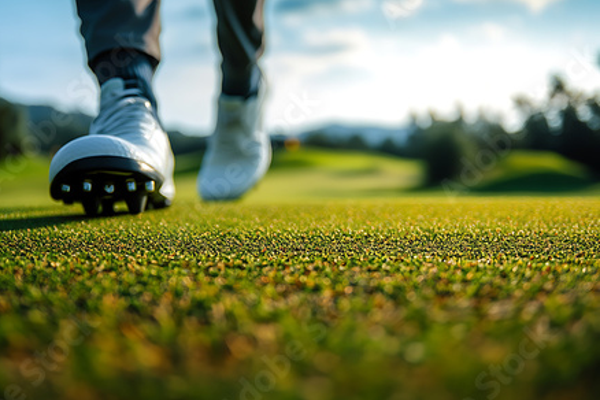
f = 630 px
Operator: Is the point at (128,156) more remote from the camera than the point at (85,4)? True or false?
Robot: False.
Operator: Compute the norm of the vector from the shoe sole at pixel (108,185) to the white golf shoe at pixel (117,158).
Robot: 36 mm.
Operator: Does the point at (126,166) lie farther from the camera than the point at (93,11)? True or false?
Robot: False.
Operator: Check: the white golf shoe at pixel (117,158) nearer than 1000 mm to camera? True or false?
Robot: True.
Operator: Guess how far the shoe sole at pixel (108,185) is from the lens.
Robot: 576 mm.
